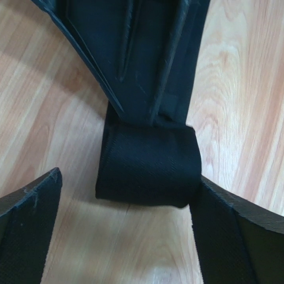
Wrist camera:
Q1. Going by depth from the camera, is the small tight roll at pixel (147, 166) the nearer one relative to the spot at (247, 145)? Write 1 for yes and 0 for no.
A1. 1

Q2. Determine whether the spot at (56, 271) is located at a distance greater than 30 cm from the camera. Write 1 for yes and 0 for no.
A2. 0

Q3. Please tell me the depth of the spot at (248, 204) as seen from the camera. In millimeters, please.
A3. Close to 100 mm.

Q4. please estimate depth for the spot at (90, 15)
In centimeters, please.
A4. Looks like 12.5 cm.

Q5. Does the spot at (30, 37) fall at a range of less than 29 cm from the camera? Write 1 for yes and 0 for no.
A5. 1

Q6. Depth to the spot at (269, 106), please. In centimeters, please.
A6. 18.9 cm from the camera.

